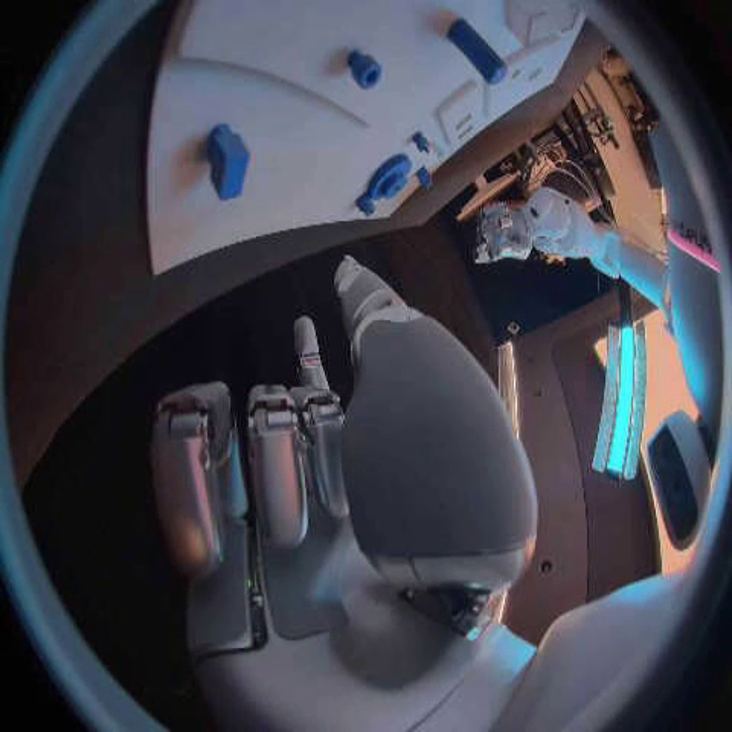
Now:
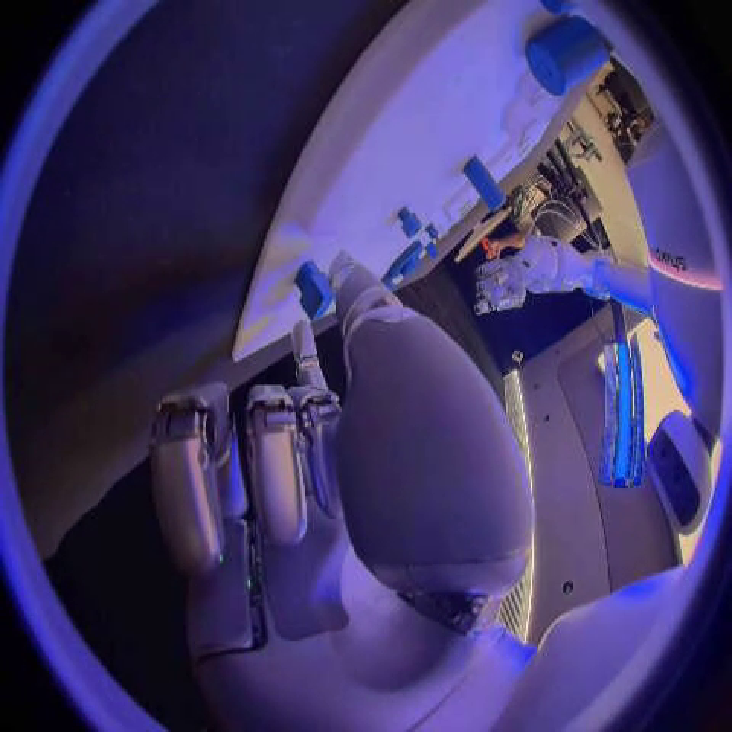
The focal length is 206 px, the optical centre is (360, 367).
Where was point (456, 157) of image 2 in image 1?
[435, 5]
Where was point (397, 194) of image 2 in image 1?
[340, 25]
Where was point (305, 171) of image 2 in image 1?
out of view
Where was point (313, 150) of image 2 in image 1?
out of view
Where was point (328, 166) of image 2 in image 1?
out of view
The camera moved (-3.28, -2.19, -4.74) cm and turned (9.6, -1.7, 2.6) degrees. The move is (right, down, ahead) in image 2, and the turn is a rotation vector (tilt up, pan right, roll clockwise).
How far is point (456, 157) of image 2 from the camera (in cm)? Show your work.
Same point in image 1: (435, 5)
Lens distortion: too large to triangulate
Estimated depth ≈ 10.0 cm
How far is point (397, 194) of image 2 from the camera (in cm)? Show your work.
Same point in image 1: (340, 25)
Lens distortion: too large to triangulate
Estimated depth ≈ 10.2 cm
